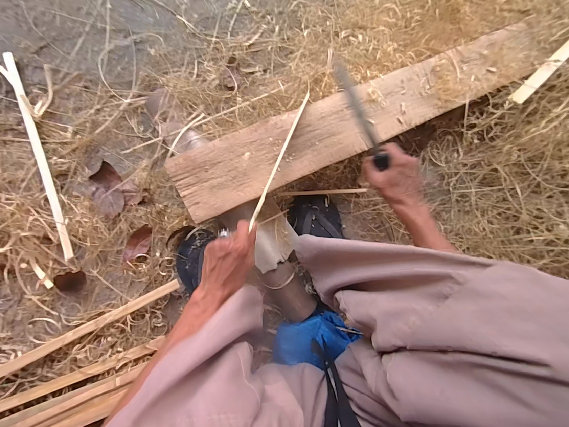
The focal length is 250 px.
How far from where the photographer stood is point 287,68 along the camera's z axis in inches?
22.80

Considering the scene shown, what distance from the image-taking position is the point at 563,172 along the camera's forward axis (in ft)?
1.80

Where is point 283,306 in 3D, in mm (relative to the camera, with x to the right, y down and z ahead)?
(-1, 194, 529)

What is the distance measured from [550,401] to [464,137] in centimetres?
64.0

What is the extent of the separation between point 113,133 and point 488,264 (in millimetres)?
671

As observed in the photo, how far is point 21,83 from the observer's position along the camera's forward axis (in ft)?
1.70

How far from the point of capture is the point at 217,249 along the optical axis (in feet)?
1.27

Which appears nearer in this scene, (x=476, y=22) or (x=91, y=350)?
(x=91, y=350)

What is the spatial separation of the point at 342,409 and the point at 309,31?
0.72 meters

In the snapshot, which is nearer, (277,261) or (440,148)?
(277,261)

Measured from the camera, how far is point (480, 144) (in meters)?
0.63

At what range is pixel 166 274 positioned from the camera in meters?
0.54

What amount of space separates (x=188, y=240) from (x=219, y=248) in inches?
7.28

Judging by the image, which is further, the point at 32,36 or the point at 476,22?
the point at 476,22

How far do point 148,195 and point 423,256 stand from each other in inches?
20.93

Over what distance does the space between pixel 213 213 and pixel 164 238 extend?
0.578 feet

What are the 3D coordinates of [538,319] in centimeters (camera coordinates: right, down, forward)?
(13.6, 5.7, 13.5)

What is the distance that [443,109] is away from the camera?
1.796ft

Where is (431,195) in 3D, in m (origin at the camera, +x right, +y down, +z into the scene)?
(0.355, -0.043, 0.609)

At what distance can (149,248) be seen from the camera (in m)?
0.54

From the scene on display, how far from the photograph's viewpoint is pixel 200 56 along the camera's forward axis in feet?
1.90
